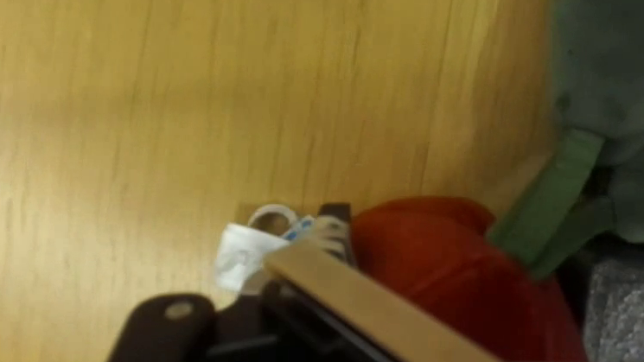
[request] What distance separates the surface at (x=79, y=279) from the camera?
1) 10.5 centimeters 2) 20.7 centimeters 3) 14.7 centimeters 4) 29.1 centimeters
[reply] 2
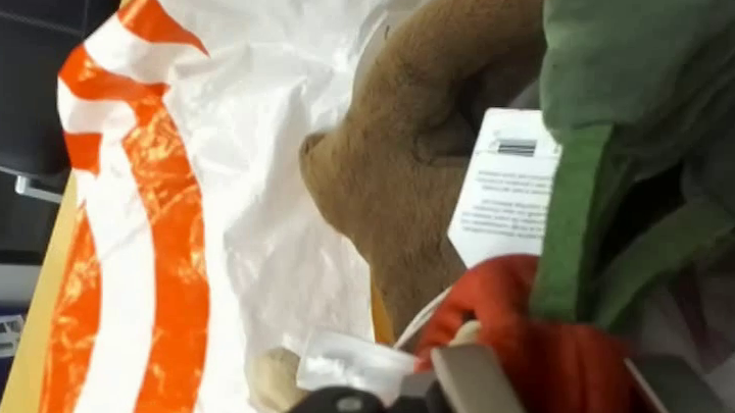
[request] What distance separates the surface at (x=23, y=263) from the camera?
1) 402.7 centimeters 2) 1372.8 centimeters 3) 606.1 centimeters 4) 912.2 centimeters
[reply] 1
